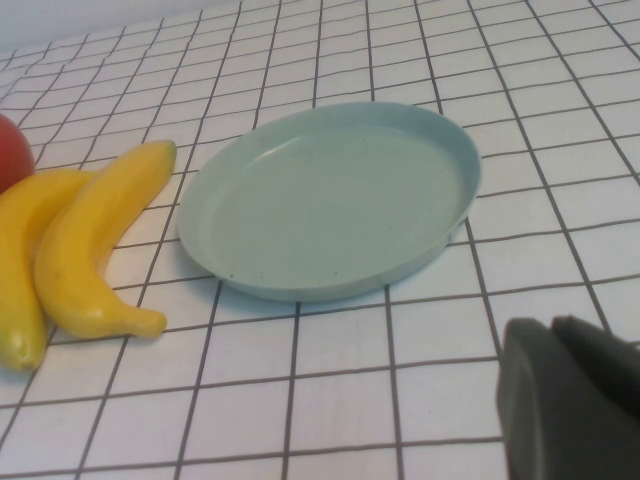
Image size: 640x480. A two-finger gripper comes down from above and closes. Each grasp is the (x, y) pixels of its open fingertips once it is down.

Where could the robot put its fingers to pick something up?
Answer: [[197, 302], [242, 254]]

